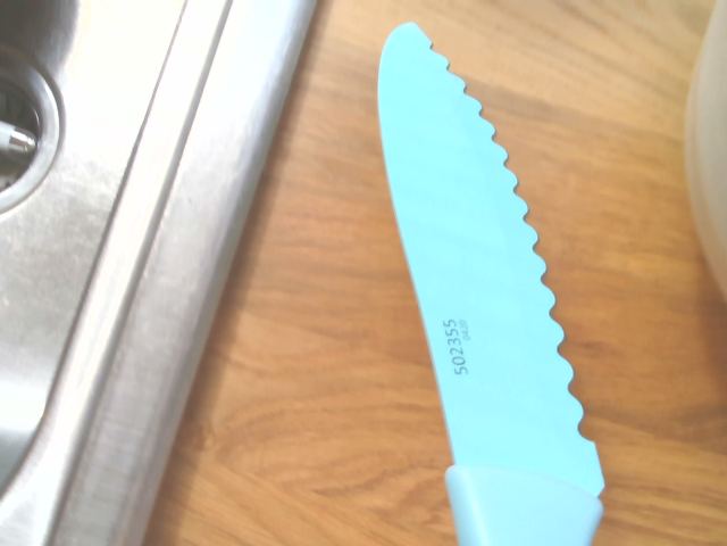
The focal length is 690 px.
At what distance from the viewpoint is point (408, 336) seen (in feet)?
0.733

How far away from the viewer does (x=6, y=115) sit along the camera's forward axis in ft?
0.750

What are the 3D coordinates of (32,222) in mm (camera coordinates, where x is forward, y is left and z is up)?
(224, 107, 14)

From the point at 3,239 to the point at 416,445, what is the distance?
0.148 meters

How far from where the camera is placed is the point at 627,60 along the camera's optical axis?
233mm

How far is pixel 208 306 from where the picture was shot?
0.213 metres

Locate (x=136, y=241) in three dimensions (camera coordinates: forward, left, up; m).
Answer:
(0.215, 0.071, 0.008)

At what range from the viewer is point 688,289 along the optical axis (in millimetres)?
226

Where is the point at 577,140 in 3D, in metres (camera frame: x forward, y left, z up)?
(0.230, -0.071, 0.042)

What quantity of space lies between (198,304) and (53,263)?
5.2 cm

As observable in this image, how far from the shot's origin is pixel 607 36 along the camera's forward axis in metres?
0.234

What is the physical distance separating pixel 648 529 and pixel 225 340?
14.7 cm

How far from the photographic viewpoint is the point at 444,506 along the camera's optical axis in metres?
0.219

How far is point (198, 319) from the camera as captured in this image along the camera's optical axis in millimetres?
211

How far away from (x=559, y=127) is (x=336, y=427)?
0.123 m

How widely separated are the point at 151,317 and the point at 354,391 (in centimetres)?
6.7

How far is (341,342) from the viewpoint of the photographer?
0.223 m

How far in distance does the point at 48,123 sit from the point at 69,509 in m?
0.122
